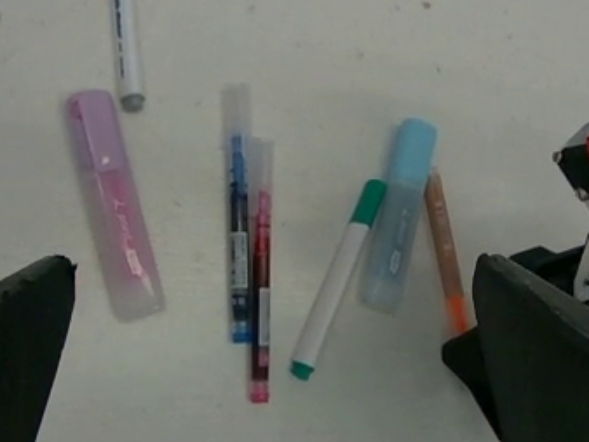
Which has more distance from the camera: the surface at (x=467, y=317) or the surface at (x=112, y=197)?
surface at (x=467, y=317)
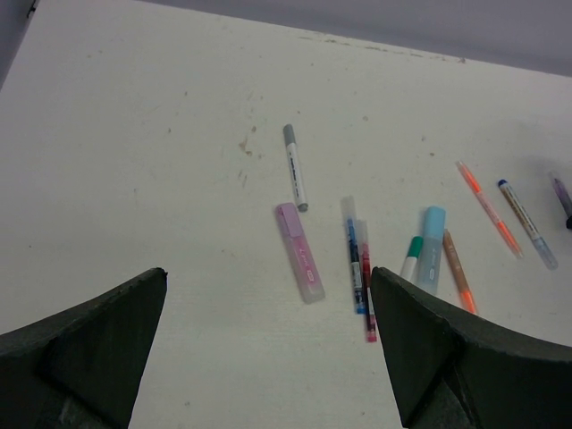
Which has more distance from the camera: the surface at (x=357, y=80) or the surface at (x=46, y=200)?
surface at (x=357, y=80)
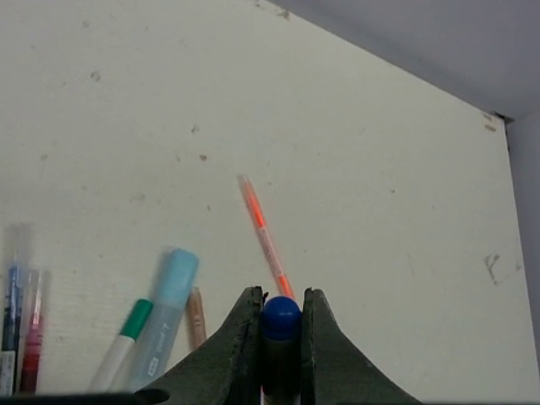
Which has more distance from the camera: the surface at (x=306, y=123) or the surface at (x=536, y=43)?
surface at (x=536, y=43)
